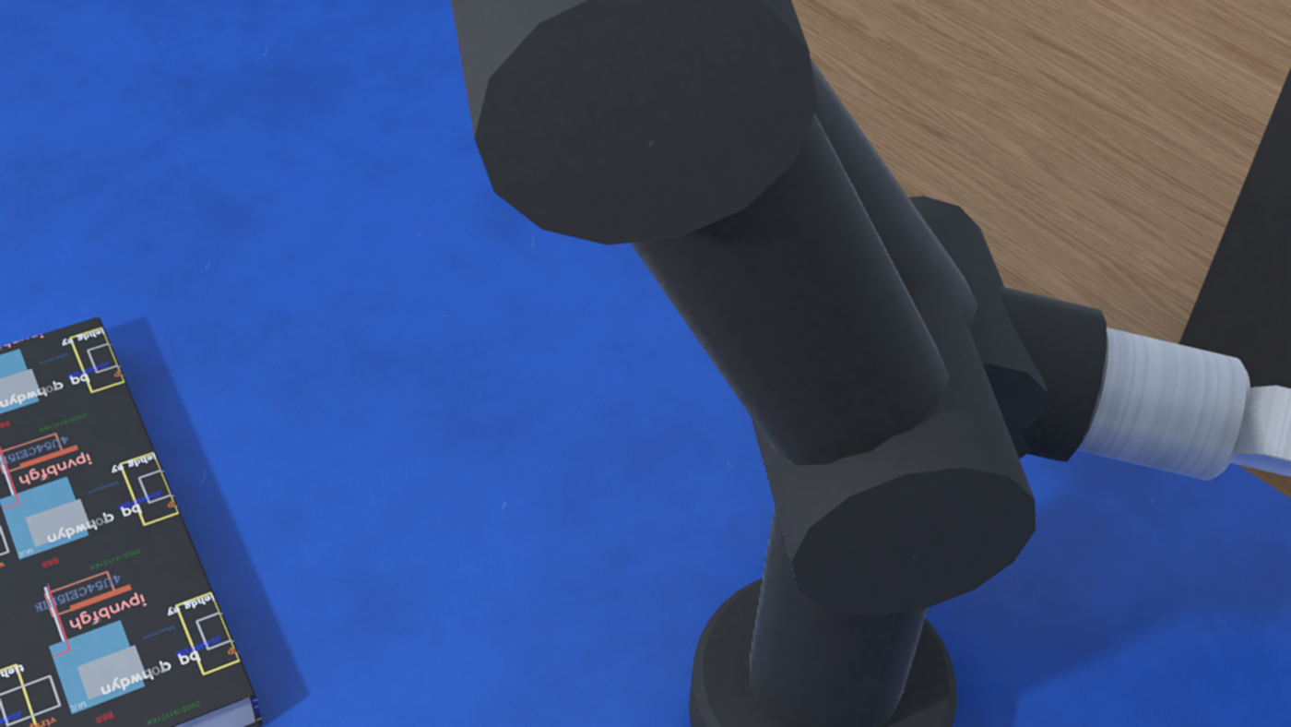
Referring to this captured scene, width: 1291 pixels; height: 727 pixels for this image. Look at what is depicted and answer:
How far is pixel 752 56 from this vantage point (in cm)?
43.5

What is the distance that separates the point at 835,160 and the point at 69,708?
1.369 feet

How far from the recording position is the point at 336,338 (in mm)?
919

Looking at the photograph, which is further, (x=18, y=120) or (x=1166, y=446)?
(x=18, y=120)

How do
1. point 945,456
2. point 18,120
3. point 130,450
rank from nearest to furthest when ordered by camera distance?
point 945,456, point 130,450, point 18,120

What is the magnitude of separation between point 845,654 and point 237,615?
0.28m

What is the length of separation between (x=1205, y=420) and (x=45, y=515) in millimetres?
500

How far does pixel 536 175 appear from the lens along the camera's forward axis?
0.45 m

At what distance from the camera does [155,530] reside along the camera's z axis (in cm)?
80.4

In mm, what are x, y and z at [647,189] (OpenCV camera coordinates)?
(1, -44, 463)

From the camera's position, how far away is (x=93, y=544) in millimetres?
797

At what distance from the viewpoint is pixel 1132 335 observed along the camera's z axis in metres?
0.75

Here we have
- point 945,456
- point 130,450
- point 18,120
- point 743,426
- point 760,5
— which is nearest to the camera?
point 760,5

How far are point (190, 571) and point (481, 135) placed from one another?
0.41 meters

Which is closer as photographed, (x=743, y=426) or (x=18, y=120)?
(x=743, y=426)

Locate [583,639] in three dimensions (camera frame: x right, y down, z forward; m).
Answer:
(-0.028, 0.123, 0.810)

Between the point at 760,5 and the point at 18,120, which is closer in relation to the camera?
the point at 760,5

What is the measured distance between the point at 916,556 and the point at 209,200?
0.51 m

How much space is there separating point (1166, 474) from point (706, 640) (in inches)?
10.35

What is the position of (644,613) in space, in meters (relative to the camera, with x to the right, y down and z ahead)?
(-0.001, 0.113, 0.821)

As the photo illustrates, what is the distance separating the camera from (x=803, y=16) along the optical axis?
2.55m

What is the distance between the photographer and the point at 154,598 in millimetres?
781

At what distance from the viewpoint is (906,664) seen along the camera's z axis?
72.1 centimetres
